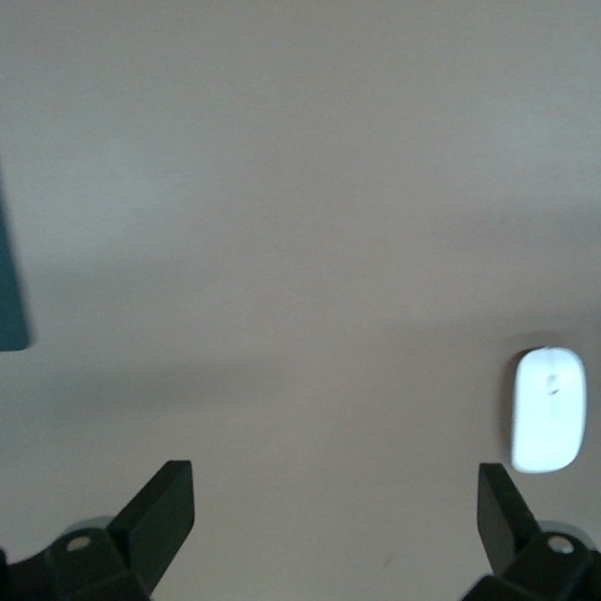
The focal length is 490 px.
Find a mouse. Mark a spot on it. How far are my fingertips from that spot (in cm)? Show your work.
Where the fingertips would meet: pixel (335, 489), depth ≈ 16.4 cm
Mouse: pixel (549, 408), depth ≈ 40.3 cm
Forward = object depth - fingertip depth = 40.3 - 16.4 = 23.9 cm
Right of the fingertips ≈ 16.3 cm
Down from the fingertips ≈ 2.4 cm
Total distance = sqrt(forward^2 + right^2 + down^2) = sqrt(23.9^2 + 16.3^2 + 2.4^2) = 29.0 cm
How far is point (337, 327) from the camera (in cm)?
40.0
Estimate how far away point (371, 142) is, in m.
0.372
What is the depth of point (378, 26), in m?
0.356
